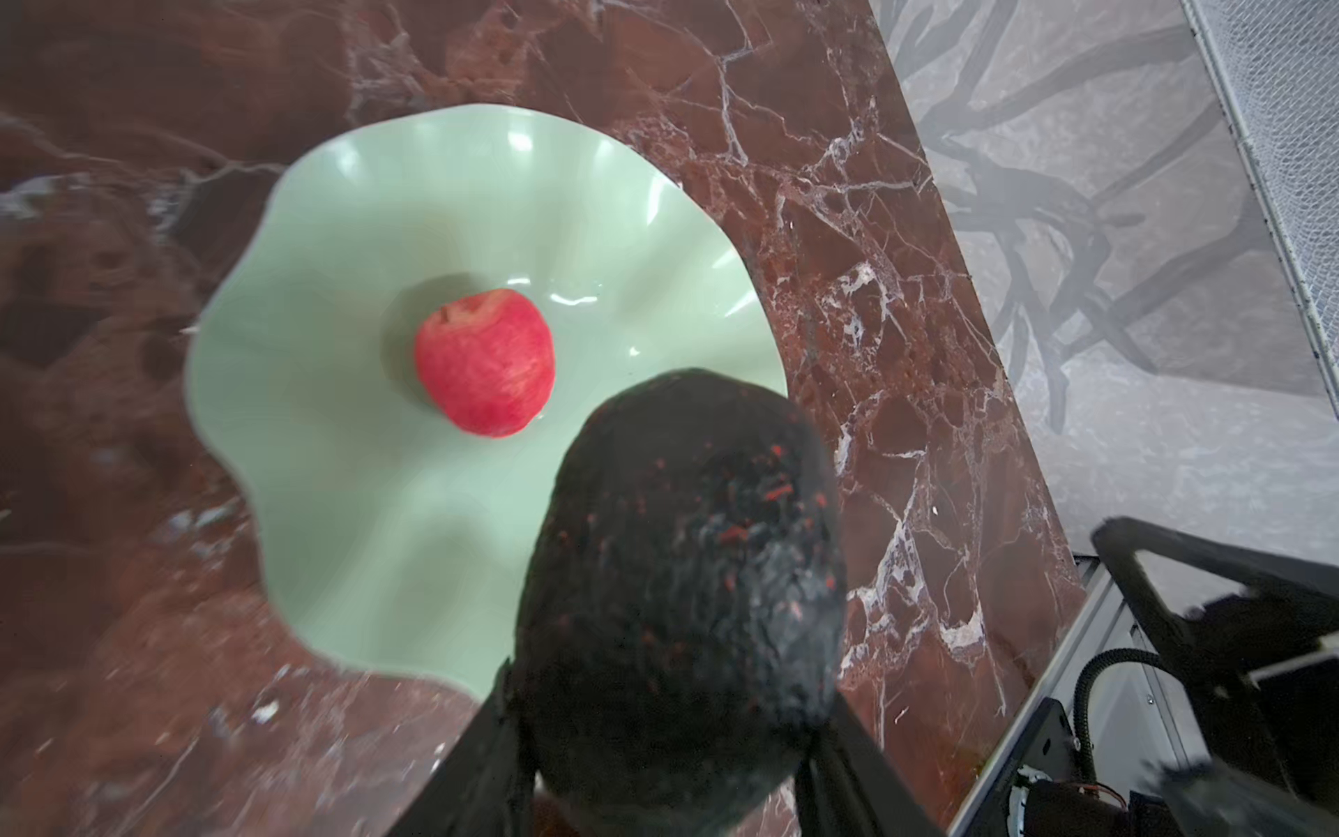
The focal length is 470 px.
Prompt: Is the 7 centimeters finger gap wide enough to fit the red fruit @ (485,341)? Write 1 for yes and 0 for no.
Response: 1

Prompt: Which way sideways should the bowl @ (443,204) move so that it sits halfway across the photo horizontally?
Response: right

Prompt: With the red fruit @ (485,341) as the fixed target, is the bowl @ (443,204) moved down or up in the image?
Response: down

